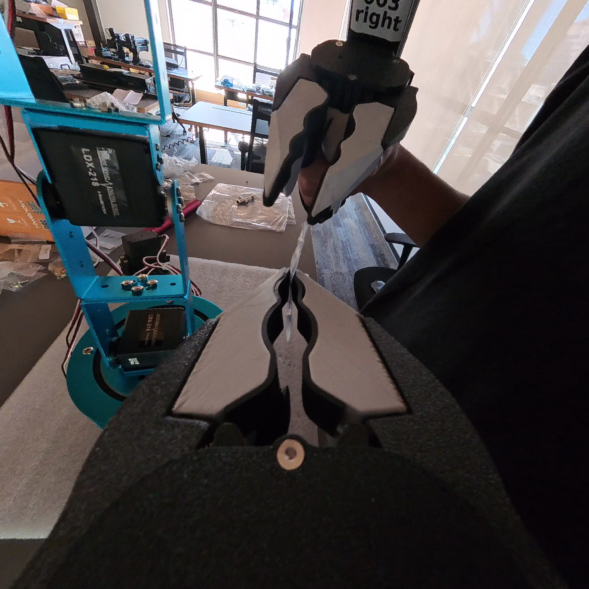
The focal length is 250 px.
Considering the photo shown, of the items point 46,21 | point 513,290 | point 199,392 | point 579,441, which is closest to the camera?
point 199,392

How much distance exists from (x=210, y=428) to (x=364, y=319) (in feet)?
0.206

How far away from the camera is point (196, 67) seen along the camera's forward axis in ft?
15.974

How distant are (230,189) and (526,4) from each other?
238.2 cm

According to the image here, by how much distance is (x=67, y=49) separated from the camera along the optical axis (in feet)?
10.320

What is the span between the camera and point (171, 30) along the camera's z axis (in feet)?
14.682

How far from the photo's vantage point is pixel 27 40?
2962 mm

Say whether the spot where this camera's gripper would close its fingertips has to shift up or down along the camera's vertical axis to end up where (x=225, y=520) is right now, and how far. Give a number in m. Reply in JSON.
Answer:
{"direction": "down", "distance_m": 0.053}

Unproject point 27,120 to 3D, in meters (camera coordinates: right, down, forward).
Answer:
(-0.102, -0.067, 0.094)

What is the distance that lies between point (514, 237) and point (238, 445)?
0.745 feet

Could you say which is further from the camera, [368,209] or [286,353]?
[368,209]

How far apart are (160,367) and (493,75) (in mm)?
2627

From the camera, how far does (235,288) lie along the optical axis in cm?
35.8

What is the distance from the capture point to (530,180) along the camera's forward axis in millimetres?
194

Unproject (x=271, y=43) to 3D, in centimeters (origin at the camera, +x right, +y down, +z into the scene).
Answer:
(-43.1, -479.2, 472.2)

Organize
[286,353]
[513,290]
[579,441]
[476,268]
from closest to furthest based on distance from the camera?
[579,441]
[513,290]
[476,268]
[286,353]

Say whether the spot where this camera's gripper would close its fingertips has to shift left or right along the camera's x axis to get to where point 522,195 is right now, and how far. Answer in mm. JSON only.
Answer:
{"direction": "right", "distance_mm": 173}

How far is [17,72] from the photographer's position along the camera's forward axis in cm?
9.8

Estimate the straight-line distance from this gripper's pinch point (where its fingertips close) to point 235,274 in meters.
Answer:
0.246

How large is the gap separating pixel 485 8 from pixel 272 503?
307.2cm

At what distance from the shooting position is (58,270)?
0.326m

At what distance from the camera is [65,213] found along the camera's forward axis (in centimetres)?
11.7

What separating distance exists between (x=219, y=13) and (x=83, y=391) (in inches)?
265.34

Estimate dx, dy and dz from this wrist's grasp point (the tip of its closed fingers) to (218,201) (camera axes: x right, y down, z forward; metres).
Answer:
(-0.161, -0.182, 0.369)

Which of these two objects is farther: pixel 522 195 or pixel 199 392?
pixel 522 195

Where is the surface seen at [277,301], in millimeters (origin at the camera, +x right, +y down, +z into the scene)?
(-7, 3, 104)
